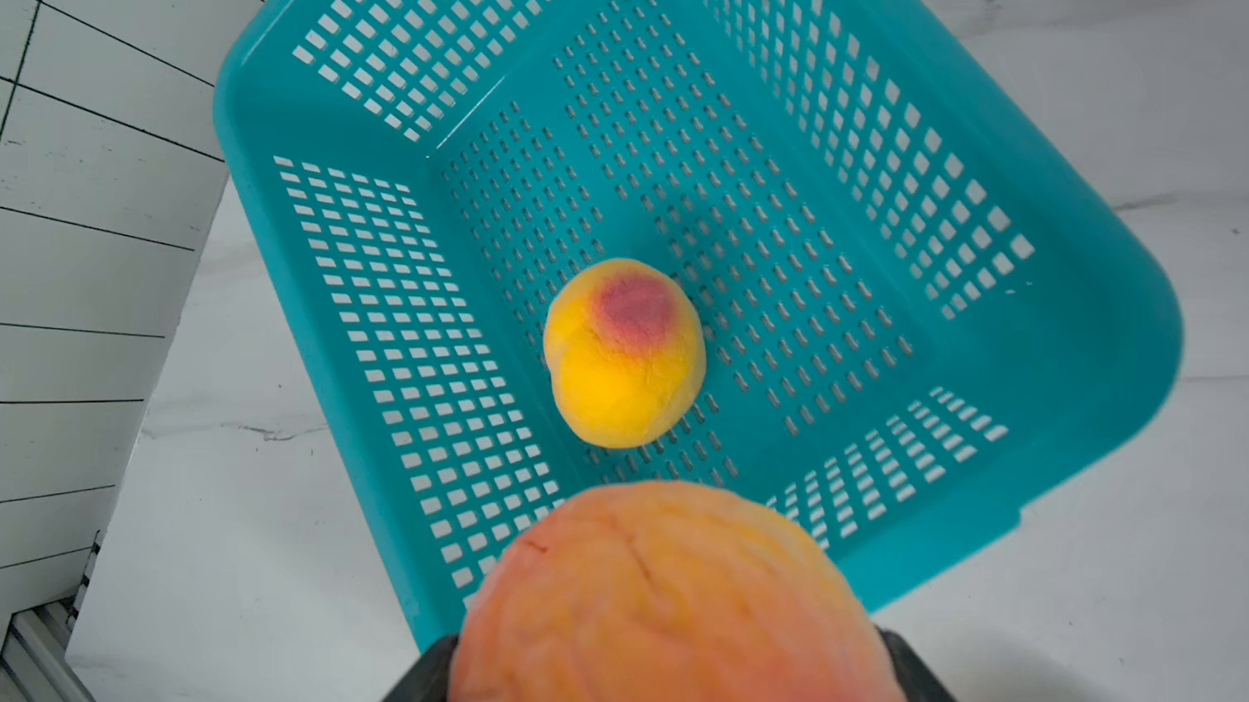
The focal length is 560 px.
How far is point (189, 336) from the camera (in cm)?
44.1
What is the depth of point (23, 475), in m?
0.461
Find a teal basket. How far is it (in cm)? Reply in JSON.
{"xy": [558, 64], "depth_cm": 33.7}
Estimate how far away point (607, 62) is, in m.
0.320
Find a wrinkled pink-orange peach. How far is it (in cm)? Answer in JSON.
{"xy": [679, 699], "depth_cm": 6.1}
